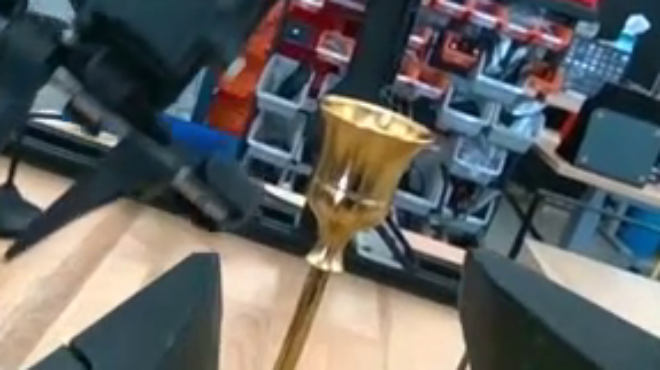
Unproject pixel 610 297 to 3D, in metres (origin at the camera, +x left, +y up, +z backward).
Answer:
(-0.160, -0.064, -0.445)

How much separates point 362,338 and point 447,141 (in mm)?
1827

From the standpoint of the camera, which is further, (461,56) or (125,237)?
(461,56)

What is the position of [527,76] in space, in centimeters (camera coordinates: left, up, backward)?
(-60.3, 33.4, -233.3)

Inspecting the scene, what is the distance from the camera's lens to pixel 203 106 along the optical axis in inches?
105.30

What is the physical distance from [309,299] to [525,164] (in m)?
2.201

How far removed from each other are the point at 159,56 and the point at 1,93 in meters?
0.070

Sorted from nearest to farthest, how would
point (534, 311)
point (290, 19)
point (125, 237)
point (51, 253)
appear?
point (534, 311)
point (51, 253)
point (125, 237)
point (290, 19)

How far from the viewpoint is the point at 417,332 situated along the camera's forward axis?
0.671 meters

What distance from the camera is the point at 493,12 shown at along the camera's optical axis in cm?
227.2

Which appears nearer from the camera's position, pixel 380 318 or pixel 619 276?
pixel 619 276

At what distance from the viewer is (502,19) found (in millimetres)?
2272

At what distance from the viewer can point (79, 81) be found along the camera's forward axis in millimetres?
333

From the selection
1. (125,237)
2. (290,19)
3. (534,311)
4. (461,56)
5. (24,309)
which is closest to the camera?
(534,311)

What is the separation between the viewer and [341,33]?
100.54 inches

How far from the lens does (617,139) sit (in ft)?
7.476

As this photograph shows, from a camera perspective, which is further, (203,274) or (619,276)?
(619,276)

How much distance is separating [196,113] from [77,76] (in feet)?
7.861

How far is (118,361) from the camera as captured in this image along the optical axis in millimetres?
70

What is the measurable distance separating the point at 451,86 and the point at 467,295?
89.41 inches

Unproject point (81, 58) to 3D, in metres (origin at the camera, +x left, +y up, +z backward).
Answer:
(0.113, 0.058, -0.329)

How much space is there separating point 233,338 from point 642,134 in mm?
2008

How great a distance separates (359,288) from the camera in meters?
0.719
